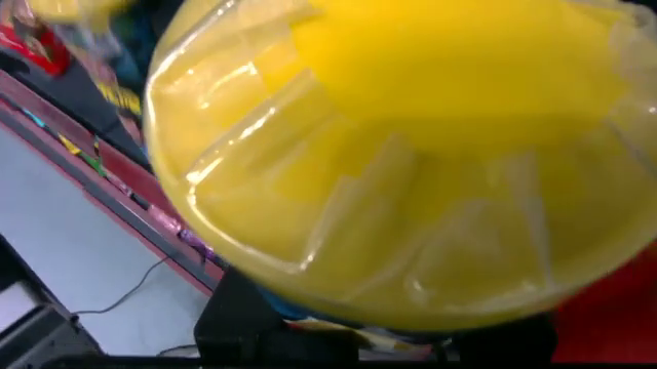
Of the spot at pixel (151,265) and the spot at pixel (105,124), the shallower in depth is the spot at pixel (105,124).
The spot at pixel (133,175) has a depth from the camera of 40.4 cm.
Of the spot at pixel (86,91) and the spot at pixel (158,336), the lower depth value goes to the spot at pixel (86,91).
